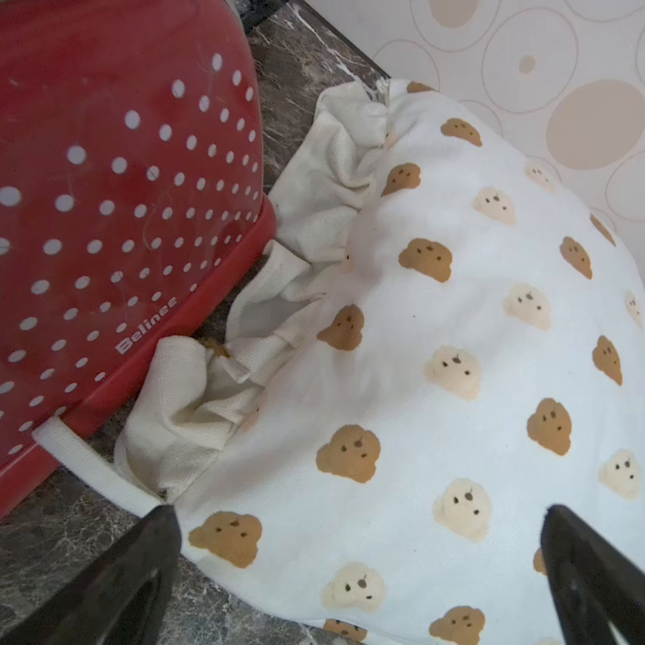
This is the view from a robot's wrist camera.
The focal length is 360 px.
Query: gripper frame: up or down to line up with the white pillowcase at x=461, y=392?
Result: down
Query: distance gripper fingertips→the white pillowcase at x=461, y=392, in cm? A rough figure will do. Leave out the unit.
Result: 15
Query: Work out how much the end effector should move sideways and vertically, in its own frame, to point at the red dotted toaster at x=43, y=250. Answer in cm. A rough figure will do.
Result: left by 12, up by 5
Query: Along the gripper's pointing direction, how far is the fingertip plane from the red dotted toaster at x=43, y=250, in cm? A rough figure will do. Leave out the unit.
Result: 7
